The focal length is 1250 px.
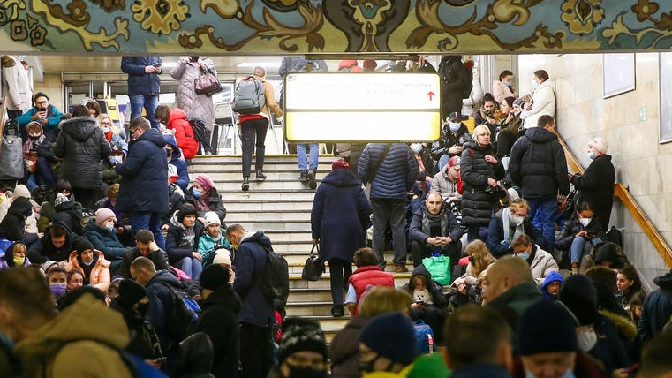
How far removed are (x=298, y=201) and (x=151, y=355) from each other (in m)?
10.7

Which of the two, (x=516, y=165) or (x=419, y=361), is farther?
(x=516, y=165)

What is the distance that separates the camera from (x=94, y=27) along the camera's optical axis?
9841 mm

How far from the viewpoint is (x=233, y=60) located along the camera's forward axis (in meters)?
29.8

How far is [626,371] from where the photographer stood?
21.0ft

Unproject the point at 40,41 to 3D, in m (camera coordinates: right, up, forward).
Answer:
(-2.30, 1.15, 9.77)

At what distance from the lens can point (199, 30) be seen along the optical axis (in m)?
9.94

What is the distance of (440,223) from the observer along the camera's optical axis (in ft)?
49.6

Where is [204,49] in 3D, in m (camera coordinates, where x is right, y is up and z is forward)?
(-1.04, 1.10, 9.95)

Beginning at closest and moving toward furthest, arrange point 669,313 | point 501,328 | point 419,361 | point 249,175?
1. point 501,328
2. point 419,361
3. point 669,313
4. point 249,175

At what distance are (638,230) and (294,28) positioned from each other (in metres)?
6.68

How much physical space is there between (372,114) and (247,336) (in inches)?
94.1

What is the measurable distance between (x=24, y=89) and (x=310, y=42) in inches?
309

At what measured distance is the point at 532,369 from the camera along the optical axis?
4.43 meters

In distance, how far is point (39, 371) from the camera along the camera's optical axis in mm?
4214

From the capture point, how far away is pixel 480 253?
11208mm

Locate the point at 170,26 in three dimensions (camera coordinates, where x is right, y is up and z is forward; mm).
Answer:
(-1301, 1283, 9905)

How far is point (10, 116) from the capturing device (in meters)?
16.4

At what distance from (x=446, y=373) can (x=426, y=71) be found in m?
6.21

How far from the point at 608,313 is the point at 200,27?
4347mm

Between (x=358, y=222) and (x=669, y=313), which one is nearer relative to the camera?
(x=669, y=313)

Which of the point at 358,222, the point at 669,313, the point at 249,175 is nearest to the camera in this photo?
the point at 669,313

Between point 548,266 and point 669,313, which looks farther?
point 548,266
